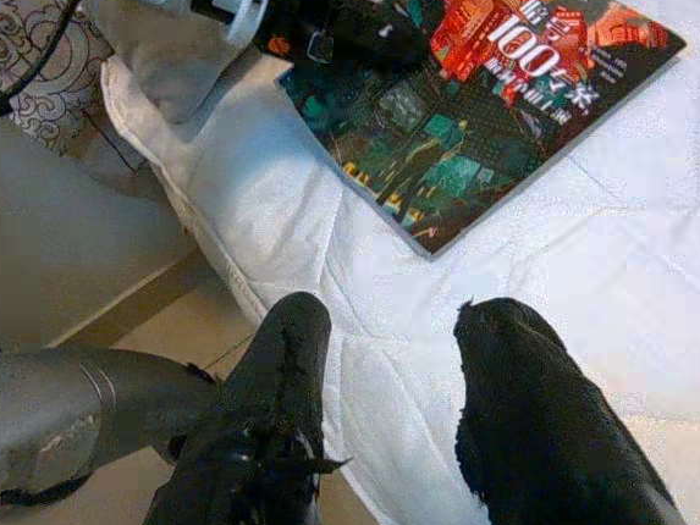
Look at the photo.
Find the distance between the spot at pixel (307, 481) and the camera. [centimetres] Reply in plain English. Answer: The spot at pixel (307, 481) appears at a camera distance of 6.7 centimetres.
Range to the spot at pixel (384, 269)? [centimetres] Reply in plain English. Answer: In this image, the depth of the spot at pixel (384, 269) is roughly 25.3 centimetres.
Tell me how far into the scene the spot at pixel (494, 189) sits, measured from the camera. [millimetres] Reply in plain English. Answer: From the viewpoint of this photo, the spot at pixel (494, 189) is 254 millimetres away.
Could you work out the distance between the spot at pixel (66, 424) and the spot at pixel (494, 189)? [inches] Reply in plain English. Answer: The vector from the spot at pixel (66, 424) to the spot at pixel (494, 189) has a length of 12.4 inches.
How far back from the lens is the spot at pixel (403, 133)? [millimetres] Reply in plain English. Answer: Along the camera's viewing axis, the spot at pixel (403, 133) is 282 millimetres out.
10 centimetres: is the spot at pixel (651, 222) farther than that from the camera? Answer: yes
